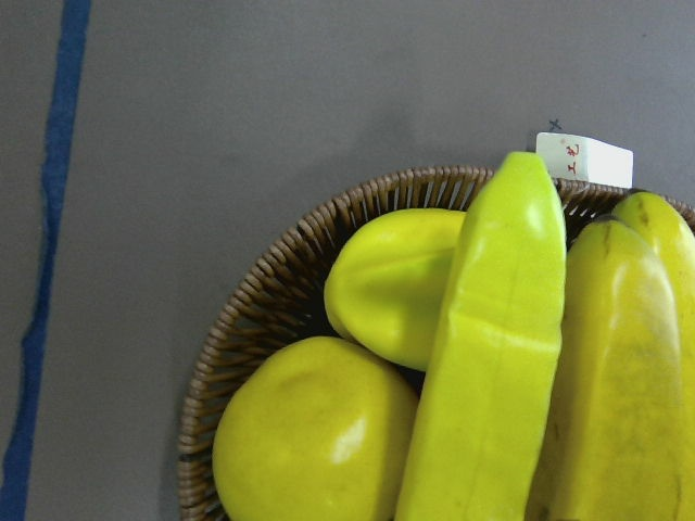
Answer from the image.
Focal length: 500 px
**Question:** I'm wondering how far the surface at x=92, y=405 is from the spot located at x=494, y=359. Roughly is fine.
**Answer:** Approx. 0.17m.

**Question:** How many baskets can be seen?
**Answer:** There is one basket.

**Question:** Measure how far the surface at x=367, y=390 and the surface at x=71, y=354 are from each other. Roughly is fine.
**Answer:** Approx. 0.13m.

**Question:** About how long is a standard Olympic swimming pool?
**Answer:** 50 metres

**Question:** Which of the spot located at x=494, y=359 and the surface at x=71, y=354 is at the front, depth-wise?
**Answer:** The spot located at x=494, y=359.

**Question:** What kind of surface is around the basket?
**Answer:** A plain grey surface

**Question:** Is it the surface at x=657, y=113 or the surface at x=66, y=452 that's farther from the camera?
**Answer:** The surface at x=657, y=113.

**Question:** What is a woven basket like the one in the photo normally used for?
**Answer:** Holding or carrying things

